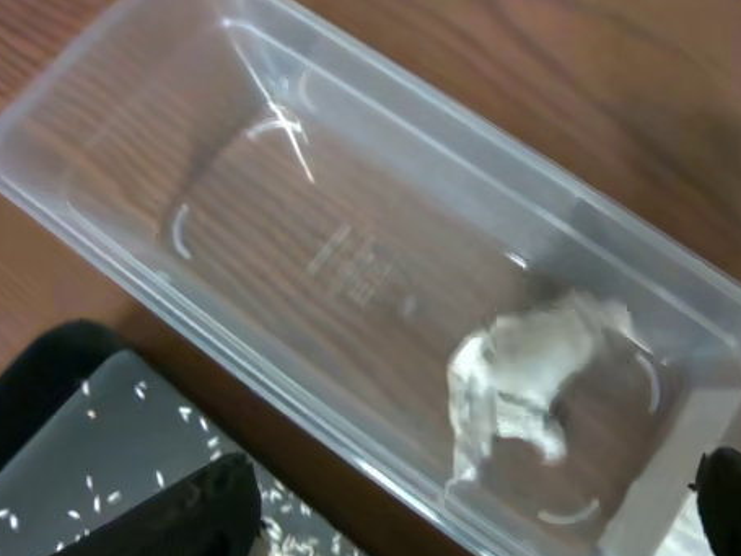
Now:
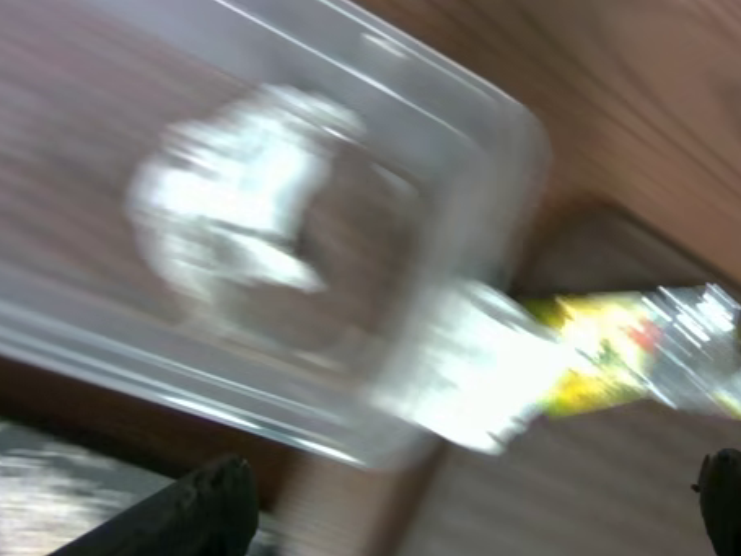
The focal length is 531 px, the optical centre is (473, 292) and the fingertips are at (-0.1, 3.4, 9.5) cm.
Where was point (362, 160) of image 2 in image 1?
[626, 349]
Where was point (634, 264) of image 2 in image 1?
out of view
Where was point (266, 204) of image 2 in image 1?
[538, 379]
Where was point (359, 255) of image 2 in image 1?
[610, 433]
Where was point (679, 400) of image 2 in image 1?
out of view
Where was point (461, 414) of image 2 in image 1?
out of view
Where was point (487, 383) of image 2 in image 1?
out of view
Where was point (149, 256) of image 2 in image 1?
[445, 408]
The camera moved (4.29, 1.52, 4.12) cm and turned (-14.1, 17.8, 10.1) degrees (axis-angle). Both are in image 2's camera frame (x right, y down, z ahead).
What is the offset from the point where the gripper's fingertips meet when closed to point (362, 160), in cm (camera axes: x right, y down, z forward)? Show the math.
Same point in image 1: (626, 349)
Lens distortion: small
With the camera's turn undone = (626, 349) rotated by (14.1, -17.8, -10.1) degrees = (453, 205)
Shift in x = 453 − 362 = 91 px
Pixels from centre = 453 − 473 = -20 px
Depth = (focal length × move right − pixels from centre × move ahead) ÷ shift = (531 × 4.29 − (-20) × 4.12) ÷ 91 = (2277.99 − (-82.4)) ÷ 91 = 2360.39 ÷ 91 = 25.9 cm
Right of the camera = (x − centre x) × depth ÷ focal length = (362 − 473) × 25.9 ÷ 531 = -5.4 cm
Down from the camera = (y − centre y) × depth ÷ focal length = (160 − 292) × 25.9 ÷ 531 = -6.4 cm
Offset = (right, down, depth) − fingertips = (-5.4, -6.4, 25.9) − (-0.1, 3.4, 9.5) = (-5.3, -9.8, 16.4) cm
If I closed now, would that point be between the fingertips? no
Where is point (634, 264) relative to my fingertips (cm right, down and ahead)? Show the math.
Same point in image 1: out of view, so can't triangulate
Depth ≈ 30.4 cm
Right of the camera = (x − centre x) × depth ÷ focal length = (634 − 473) × 30.4 ÷ 531 = 9.2 cm
Down from the camera = (y − centre y) × depth ÷ focal length = (264 − 292) × 30.4 ÷ 531 = -1.6 cm
Offset = (right, down, depth) − fingertips = (9.2, -1.6, 30.4) − (-0.1, 3.4, 9.5) = (9.3, -5.0, 20.9) cm
If I closed now, would that point be between the fingertips? no
